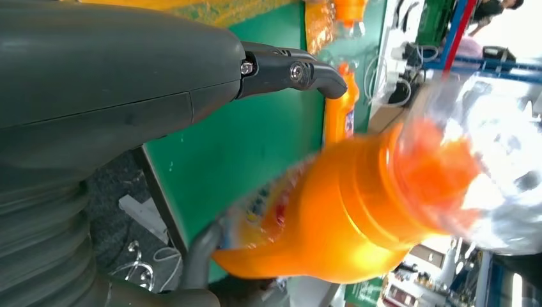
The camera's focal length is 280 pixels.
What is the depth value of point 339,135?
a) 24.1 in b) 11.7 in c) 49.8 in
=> a) 24.1 in
